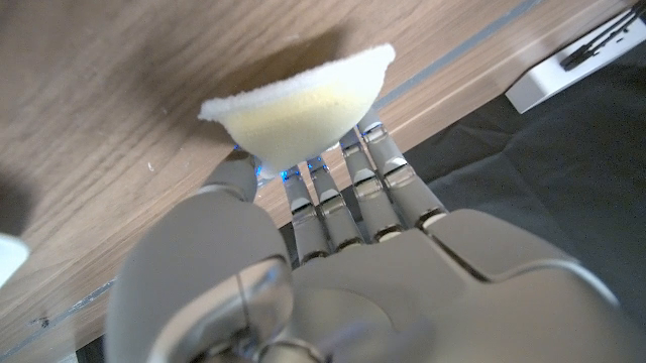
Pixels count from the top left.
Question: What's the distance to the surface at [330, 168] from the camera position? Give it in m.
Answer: 0.293

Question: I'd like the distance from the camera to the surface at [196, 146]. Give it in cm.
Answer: 12.7

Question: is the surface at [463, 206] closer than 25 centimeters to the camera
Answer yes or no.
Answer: no

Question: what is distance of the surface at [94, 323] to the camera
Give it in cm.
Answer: 42.1

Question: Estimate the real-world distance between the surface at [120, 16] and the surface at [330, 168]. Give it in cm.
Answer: 24.1

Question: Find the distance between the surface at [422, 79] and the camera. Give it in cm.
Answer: 19.2

